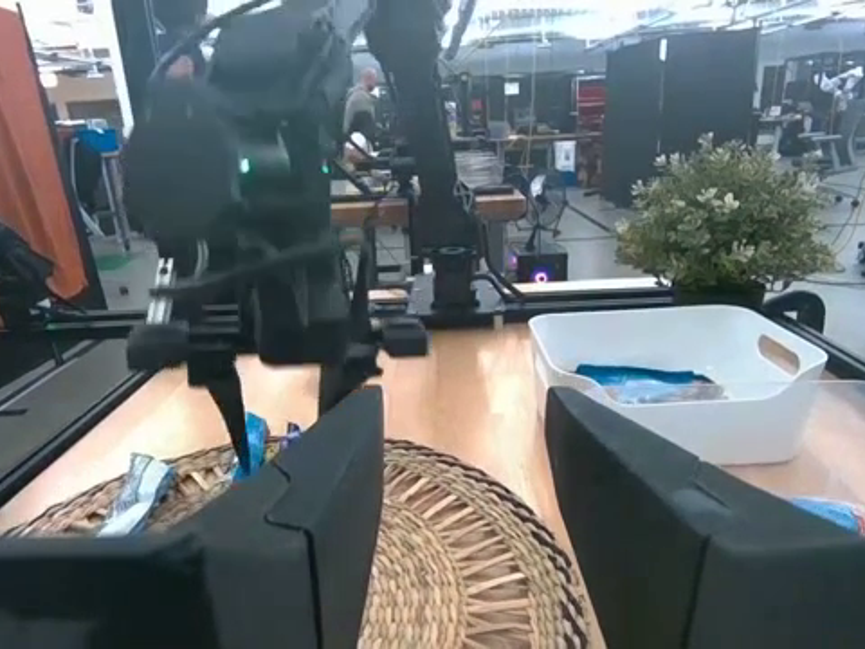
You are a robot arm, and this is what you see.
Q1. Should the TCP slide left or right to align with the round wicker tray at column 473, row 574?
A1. right

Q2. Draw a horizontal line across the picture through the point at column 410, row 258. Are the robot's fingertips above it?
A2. no

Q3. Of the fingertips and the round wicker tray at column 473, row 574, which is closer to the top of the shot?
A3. the fingertips

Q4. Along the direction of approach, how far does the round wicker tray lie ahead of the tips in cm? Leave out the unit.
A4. 17

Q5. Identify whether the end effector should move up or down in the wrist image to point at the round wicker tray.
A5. down

